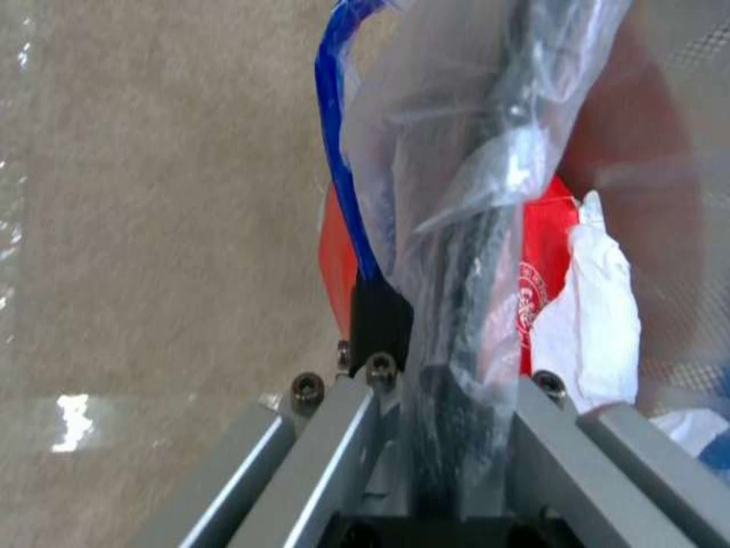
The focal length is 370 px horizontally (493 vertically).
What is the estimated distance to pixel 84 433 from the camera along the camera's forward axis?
40.6 centimetres

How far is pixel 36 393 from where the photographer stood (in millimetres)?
397

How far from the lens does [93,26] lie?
1.402ft

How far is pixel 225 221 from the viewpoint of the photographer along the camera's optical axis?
45.1cm

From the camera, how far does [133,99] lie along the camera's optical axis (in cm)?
43.4

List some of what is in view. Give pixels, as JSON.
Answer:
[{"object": "packet", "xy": [544, 236]}]

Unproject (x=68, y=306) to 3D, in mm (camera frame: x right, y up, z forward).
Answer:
(-328, -27, 407)

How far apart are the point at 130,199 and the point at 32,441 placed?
8.60 inches

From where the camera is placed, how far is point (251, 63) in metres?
0.468

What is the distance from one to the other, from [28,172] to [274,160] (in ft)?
0.871

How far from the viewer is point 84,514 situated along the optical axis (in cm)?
40.3

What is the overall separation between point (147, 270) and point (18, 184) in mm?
146

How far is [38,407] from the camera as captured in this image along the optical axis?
0.397 meters

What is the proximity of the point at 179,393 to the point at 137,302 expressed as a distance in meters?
0.092

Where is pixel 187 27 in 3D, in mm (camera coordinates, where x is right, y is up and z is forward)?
(-217, 226, 452)
